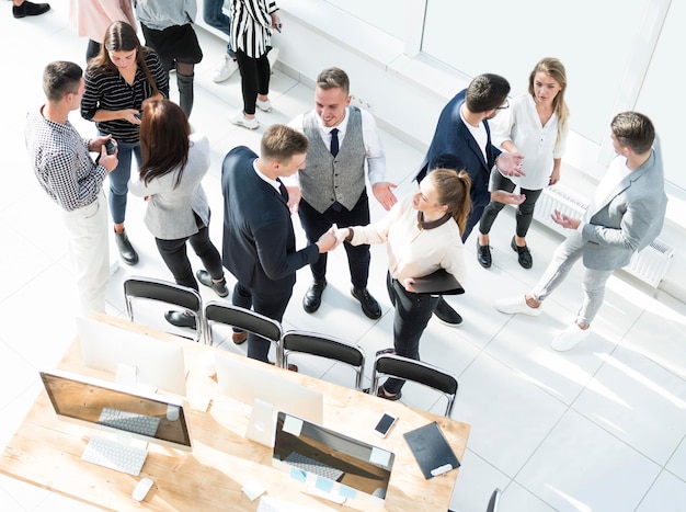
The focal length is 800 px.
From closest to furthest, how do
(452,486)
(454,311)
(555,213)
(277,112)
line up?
1. (452,486)
2. (555,213)
3. (454,311)
4. (277,112)

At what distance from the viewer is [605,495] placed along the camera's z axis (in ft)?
15.0

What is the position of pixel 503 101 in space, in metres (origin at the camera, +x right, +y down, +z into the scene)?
(0.85, -0.81, 4.19)

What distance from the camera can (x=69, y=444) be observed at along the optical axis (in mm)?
3816

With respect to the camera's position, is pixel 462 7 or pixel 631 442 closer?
pixel 631 442

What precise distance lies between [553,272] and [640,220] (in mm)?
906

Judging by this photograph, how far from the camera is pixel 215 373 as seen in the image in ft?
13.5

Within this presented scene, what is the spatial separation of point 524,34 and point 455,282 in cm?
235

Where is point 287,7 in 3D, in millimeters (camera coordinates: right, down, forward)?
(-447, -2011, 6438)

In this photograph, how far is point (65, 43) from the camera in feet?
23.3

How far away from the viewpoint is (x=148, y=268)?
5.57 metres

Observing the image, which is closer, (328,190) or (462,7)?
(328,190)

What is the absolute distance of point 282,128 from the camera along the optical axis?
3752 millimetres

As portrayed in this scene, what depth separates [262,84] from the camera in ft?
21.0

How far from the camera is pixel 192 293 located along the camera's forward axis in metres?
4.41

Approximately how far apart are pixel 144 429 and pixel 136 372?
1.07 feet

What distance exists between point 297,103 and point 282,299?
110 inches

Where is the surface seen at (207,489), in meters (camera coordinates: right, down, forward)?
(-0.63, 1.09, 3.71)

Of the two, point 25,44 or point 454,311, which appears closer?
point 454,311

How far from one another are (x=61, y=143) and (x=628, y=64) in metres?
3.39

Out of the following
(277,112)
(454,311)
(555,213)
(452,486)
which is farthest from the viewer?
(277,112)

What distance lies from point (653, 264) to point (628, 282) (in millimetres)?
319

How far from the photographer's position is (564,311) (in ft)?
17.8
